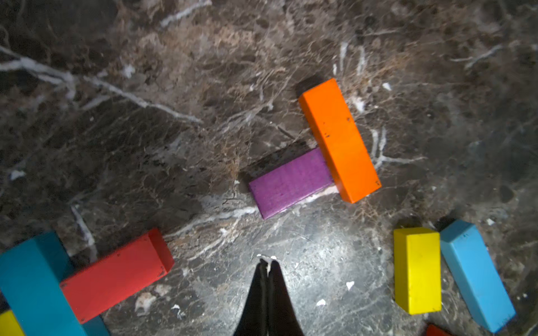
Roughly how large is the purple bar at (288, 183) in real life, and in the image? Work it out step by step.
Real size: about 5.9 cm
Endpoints: (256, 201), (326, 164)
Size in pixels = sqrt((326 - 256)^2 + (201 - 164)^2) = 79 px
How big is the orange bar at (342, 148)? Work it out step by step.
Real size: about 8.8 cm
Endpoints: (315, 86), (364, 196)
Size in pixels = sqrt((364 - 315)^2 + (196 - 86)^2) = 120 px
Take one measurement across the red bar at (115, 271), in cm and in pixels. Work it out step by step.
Real size: about 2.9 cm
Endpoints: (107, 256), (130, 296)
Size in pixels = sqrt((130 - 107)^2 + (296 - 256)^2) = 46 px
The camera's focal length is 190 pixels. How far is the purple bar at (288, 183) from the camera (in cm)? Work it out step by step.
Distance from the camera = focal length * real size / size in pixels = 190 * 5.9 / 79 = 14.2 cm
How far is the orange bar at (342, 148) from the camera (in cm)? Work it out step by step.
Distance from the camera = focal length * real size / size in pixels = 190 * 8.8 / 120 = 13.9 cm
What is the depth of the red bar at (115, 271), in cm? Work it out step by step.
Distance from the camera = focal length * real size / size in pixels = 190 * 2.9 / 46 = 12.0 cm
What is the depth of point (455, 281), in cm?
17.3
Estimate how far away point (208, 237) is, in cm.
14.6
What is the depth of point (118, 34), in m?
0.14
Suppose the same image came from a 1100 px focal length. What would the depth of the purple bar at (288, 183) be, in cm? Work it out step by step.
Distance from the camera = focal length * real size / size in pixels = 1100 * 5.9 / 79 = 82.2 cm
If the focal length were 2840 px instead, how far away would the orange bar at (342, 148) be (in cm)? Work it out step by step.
Distance from the camera = focal length * real size / size in pixels = 2840 * 8.8 / 120 = 208.3 cm
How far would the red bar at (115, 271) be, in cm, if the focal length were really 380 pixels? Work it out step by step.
Distance from the camera = focal length * real size / size in pixels = 380 * 2.9 / 46 = 24.0 cm
